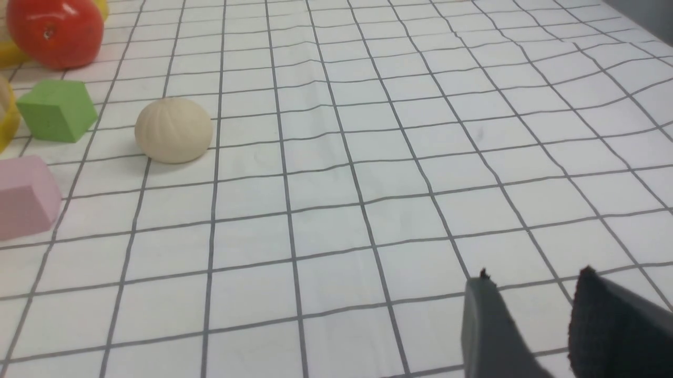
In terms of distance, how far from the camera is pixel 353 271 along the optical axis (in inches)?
10.69

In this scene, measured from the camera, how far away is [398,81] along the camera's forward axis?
42.7 cm

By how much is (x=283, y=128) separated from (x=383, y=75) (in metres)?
0.116

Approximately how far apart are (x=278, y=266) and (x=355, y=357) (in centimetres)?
7.2

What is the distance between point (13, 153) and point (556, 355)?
392 mm

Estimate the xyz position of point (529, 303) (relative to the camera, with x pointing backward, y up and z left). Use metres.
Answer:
(-0.254, -0.056, -0.097)

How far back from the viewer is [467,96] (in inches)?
15.99

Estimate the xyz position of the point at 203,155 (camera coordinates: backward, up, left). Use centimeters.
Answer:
(-35.6, 3.2, 10.7)

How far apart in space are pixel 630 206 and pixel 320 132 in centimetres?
21.9

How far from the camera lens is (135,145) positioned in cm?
36.6

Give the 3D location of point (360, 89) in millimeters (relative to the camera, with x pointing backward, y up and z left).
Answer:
(-418, 95, -12)

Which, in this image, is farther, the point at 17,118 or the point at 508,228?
the point at 17,118

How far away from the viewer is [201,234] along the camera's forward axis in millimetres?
296

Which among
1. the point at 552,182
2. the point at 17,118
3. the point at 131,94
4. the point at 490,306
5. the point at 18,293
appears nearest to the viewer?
the point at 490,306

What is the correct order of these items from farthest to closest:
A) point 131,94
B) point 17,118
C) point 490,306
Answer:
point 131,94 → point 17,118 → point 490,306

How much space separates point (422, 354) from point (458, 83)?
265 mm

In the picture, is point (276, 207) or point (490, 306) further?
point (276, 207)

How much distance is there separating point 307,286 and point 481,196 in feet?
0.434

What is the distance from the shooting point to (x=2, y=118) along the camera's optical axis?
0.359 meters

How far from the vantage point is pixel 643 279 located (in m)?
0.264

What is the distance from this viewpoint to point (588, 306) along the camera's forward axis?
0.101 meters

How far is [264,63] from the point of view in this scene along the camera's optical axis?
457 millimetres

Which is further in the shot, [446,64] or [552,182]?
[446,64]
